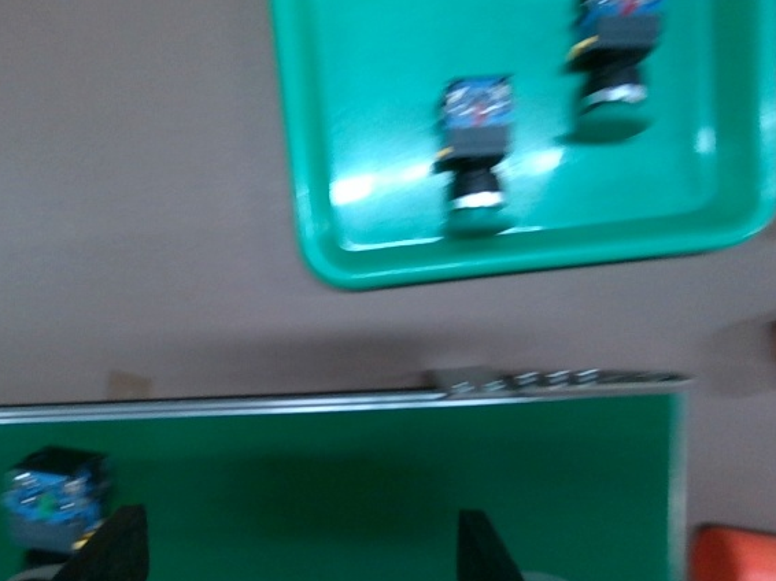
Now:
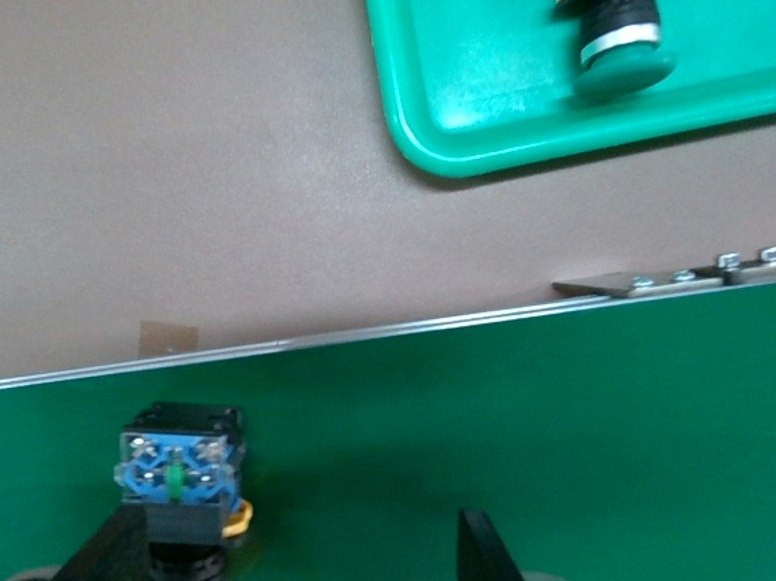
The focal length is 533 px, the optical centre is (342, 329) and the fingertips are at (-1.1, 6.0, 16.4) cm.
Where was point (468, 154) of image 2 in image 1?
[361, 271]
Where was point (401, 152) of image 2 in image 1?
[311, 264]
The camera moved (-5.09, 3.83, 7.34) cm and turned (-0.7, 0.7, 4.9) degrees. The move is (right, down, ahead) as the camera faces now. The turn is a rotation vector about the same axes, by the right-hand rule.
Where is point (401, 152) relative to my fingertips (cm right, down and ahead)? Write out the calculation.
Match in image 1: (311, 264)
Lens distortion: small
Without the rotation = (311, 264) rotated by (0.7, -0.7, -4.9) degrees = (299, 261)
Shift in y = 261 − 152 = 109 px
Pixels from centre = 261 − 329 = -68 px
Depth = (focal length × move down − pixels from centre × move ahead) / shift = (533 × 3.83 − (-68) × 7.34) / 109 = (2041.39 − (-499.12)) / 109 = 2540.51 / 109 = 23.3 cm
Right of the camera = (x − centre x) × depth / focal length = (401 − 342) × 23.3 / 533 = 2.6 cm
Down from the camera = (y − centre y) × depth / focal length = (152 − 329) × 23.3 / 533 = -7.7 cm
Offset = (right, down, depth) − fingertips = (2.6, -7.7, 23.3) − (-1.1, 6.0, 16.4) = (3.7, -13.7, 6.9) cm
Is that point where the fingertips would close? no
